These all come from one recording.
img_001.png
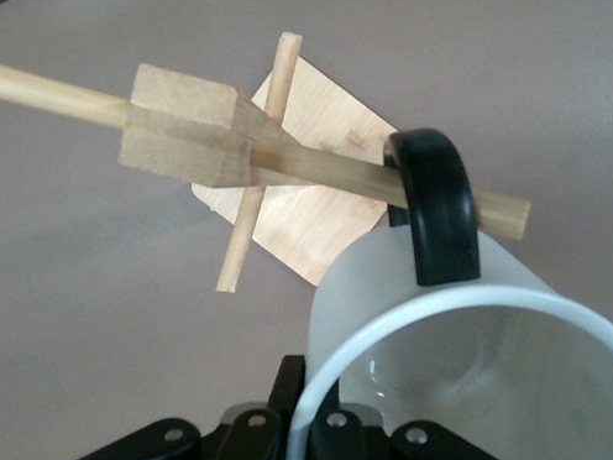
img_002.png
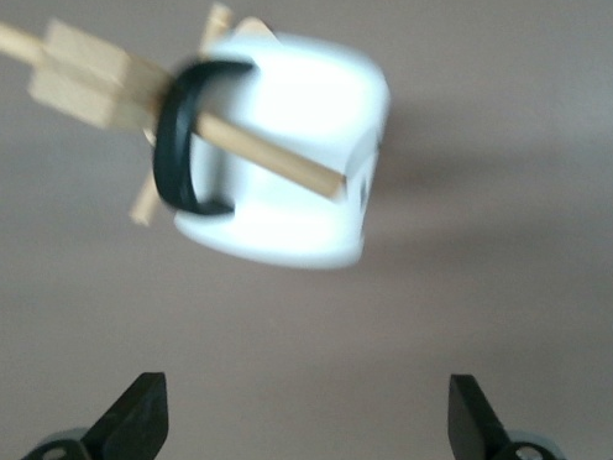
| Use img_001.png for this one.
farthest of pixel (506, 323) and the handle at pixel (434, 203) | pixel (506, 323) |
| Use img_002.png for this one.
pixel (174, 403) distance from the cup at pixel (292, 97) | 44.3 centimeters |
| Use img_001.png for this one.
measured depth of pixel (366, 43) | 43.3 centimeters |
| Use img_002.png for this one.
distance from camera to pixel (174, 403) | 53.1 centimeters |
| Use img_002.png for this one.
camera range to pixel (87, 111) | 15.1 centimeters |
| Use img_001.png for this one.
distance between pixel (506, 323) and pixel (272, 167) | 10.7 centimeters |
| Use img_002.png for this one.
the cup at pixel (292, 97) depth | 18.3 centimeters |
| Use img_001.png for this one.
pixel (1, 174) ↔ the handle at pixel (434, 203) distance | 49.4 centimeters |
